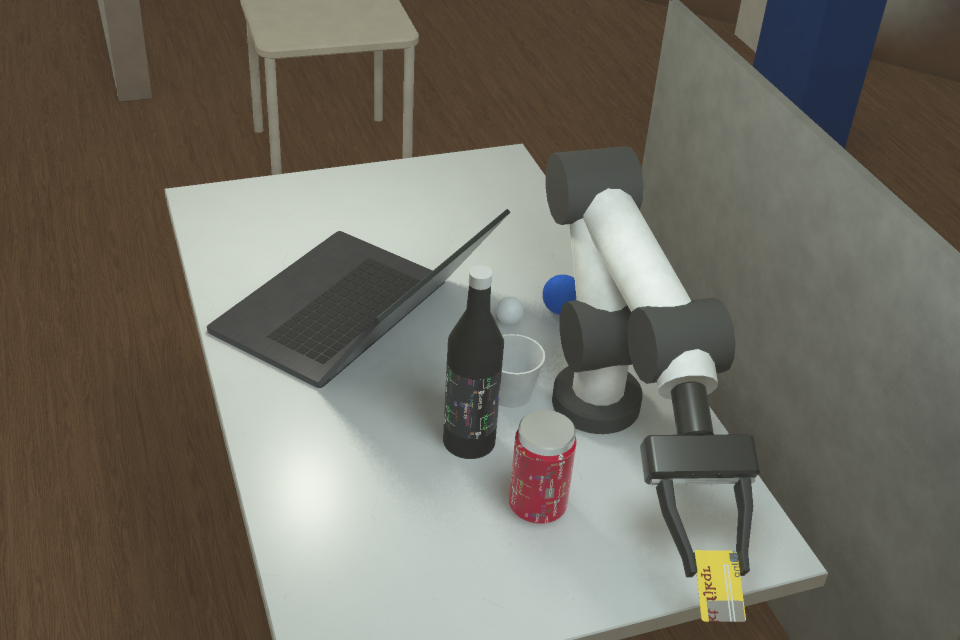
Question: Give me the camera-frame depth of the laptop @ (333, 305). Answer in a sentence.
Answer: It's 6.2 feet away.

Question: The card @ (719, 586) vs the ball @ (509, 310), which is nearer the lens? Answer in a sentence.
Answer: It looks like the card is nearer.

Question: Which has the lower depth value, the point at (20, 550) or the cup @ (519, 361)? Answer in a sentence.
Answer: The cup @ (519, 361) is in front.

